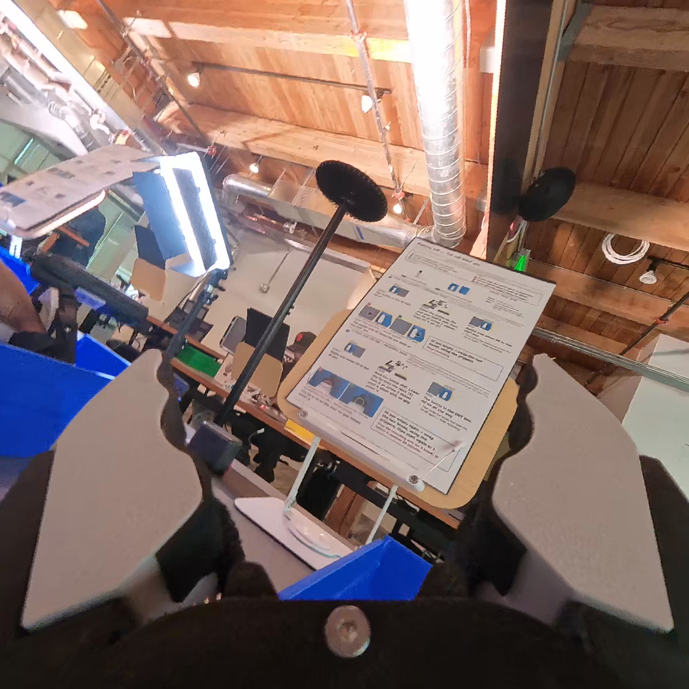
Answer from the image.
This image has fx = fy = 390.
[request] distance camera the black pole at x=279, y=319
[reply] 186.7 centimeters
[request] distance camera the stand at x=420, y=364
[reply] 62.2 centimeters
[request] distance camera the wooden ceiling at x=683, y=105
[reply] 235.8 centimeters
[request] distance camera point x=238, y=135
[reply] 460.3 centimeters
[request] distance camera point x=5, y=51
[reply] 485.1 centimeters
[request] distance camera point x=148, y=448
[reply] 8.1 centimeters
